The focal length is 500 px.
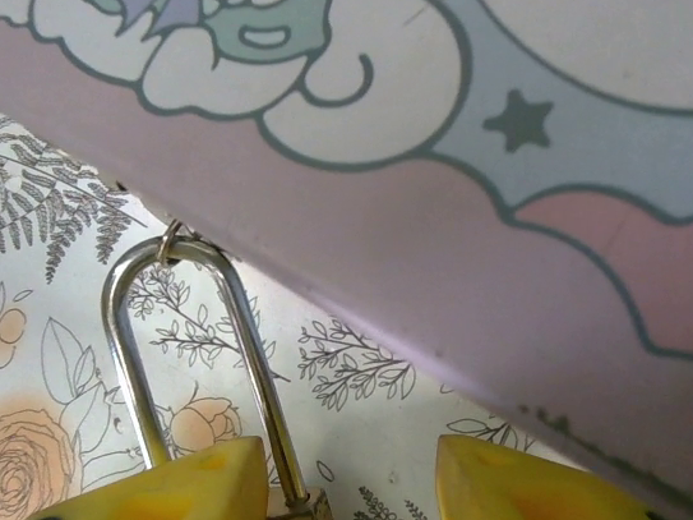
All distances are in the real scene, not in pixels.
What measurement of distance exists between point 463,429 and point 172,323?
0.255ft

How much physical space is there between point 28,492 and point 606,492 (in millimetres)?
136

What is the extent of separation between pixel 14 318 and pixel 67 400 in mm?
33

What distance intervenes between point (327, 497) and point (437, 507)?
0.078ft

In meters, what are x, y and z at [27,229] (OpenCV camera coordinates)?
(-0.100, -0.010, 0.155)

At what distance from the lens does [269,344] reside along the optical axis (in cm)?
12.2

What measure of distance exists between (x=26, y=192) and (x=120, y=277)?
0.096 m

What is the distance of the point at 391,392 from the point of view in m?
0.111

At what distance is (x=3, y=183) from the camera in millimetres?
164

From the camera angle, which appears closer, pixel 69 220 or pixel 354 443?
pixel 354 443

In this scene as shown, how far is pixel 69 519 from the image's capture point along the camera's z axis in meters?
0.063

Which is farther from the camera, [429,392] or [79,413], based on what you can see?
[79,413]

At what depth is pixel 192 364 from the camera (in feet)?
0.413

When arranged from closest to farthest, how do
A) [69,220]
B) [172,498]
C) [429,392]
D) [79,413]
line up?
[172,498], [429,392], [79,413], [69,220]

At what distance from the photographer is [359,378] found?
114 millimetres

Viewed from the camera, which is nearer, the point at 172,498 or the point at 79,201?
the point at 172,498

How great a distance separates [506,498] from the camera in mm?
67

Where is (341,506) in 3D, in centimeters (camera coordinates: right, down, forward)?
(-0.1, 5.3, 10.6)

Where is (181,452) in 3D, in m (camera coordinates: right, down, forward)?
(-0.040, 0.047, 0.119)

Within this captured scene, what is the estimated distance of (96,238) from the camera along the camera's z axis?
14.6 centimetres

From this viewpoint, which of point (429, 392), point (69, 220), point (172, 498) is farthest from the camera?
point (69, 220)

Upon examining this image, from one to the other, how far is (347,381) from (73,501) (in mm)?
61

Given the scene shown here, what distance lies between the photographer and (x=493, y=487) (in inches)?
2.72
